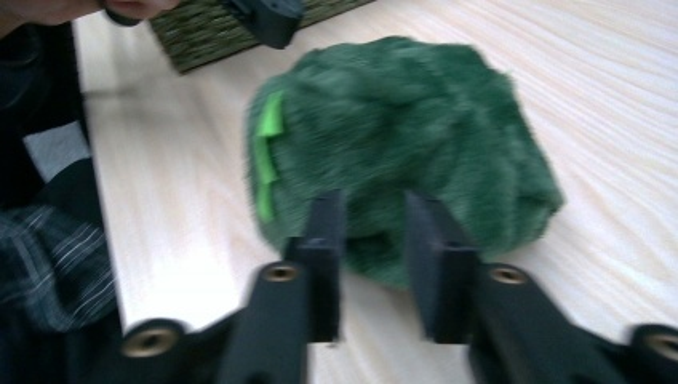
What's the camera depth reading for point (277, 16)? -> 16.7 centimetres
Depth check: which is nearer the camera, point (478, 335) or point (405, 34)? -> point (478, 335)
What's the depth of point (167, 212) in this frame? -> 22.6 centimetres
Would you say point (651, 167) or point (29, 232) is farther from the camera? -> point (29, 232)
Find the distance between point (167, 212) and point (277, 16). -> 14.1 centimetres
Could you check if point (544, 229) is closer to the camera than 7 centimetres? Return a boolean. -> false
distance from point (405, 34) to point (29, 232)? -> 36.7 centimetres
